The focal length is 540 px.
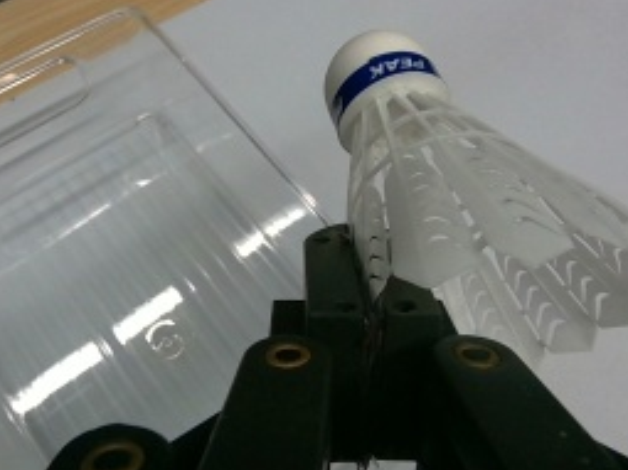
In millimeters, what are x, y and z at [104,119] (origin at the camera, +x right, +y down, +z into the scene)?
(-124, -68, 315)

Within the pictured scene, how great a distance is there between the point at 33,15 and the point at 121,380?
26.5 centimetres

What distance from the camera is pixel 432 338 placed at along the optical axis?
82mm

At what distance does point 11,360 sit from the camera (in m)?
0.254

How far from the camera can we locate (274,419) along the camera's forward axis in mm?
61

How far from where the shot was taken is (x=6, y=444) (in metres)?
0.239

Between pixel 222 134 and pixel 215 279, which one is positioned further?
pixel 222 134

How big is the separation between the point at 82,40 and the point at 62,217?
0.124m

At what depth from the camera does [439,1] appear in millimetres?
385

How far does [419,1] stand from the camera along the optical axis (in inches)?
15.07

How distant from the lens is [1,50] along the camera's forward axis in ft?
1.146

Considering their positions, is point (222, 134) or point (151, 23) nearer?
point (222, 134)

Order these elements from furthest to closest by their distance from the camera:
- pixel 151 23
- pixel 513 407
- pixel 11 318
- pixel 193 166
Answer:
1. pixel 151 23
2. pixel 193 166
3. pixel 11 318
4. pixel 513 407

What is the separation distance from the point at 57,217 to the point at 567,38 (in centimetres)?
35.6

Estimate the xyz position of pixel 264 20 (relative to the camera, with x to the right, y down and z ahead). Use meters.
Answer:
(-0.033, -0.142, 0.359)

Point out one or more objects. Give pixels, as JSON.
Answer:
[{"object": "white shuttlecock", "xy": [466, 222]}]

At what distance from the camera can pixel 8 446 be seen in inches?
9.39
